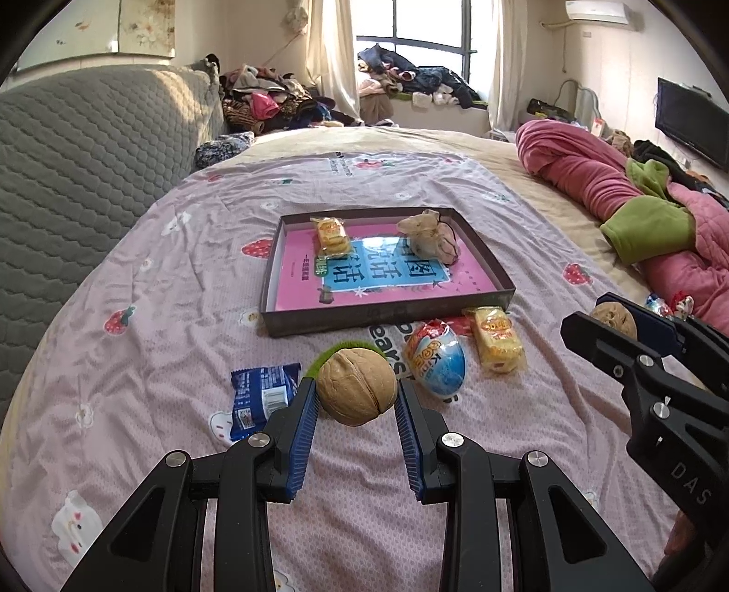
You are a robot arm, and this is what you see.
The image puts the blue egg toy seen at [440, 358] at a depth of 22 cm.
The beige pouch seen at [428, 239] sits 39 cm from the camera.
From where the picture was taken, the walnut seen at [357, 386] is about 10 cm away.
In this image, the depth of the yellow snack packet seen at [331, 236] is roughly 40 cm.
